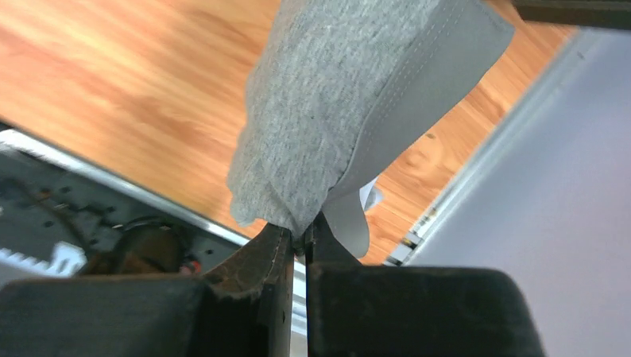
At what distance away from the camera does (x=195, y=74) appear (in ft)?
0.946

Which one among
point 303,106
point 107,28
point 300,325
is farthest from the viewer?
point 107,28

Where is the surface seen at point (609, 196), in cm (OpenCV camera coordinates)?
(26.3, 1.6, 30.2)

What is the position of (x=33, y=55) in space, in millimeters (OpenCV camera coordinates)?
(-221, -97, 263)

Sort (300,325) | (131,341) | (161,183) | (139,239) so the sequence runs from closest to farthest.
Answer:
(131,341) → (300,325) → (139,239) → (161,183)

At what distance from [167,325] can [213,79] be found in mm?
289

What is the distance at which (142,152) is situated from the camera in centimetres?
30.7

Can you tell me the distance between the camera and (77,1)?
25.4cm

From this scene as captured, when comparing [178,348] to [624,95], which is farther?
[624,95]

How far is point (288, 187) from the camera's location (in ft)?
0.398

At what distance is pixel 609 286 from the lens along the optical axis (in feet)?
0.897

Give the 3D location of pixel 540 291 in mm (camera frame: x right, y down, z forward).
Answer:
(209, 105, 316)

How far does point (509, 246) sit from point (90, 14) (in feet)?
1.450

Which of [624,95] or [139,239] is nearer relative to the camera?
[139,239]

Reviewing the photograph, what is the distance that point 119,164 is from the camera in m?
0.308

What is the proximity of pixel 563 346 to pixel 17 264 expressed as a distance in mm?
500

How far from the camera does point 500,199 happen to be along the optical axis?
0.398 m

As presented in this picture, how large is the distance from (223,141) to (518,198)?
32.3 centimetres

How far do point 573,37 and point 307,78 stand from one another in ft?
1.189

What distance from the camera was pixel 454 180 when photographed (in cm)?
39.7

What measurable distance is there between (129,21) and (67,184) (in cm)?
15.5

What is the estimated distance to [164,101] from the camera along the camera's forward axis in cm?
29.3

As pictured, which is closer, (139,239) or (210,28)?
(210,28)
